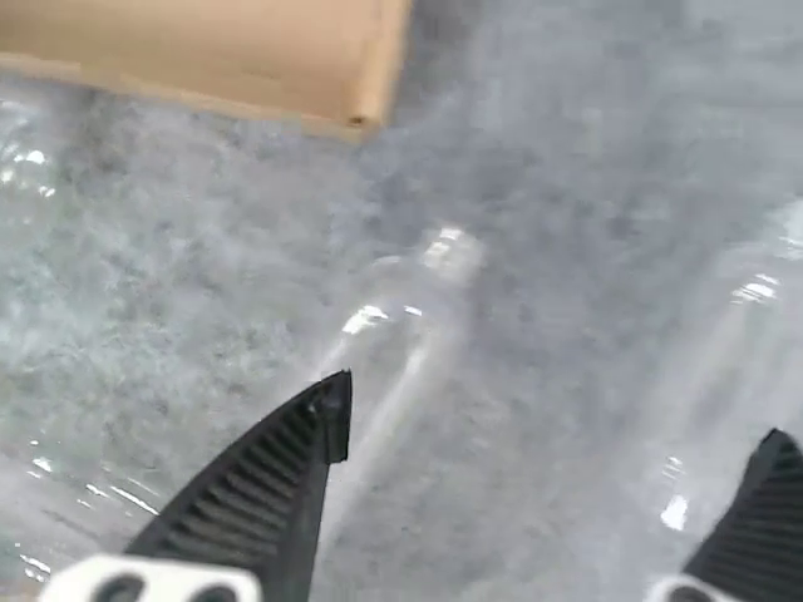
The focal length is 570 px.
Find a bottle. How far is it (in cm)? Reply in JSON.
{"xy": [399, 332], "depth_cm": 19.2}
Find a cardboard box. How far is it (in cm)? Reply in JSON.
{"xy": [319, 62], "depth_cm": 17.1}
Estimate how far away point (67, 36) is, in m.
0.164
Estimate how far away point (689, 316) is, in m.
0.202
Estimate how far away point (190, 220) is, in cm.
17.7
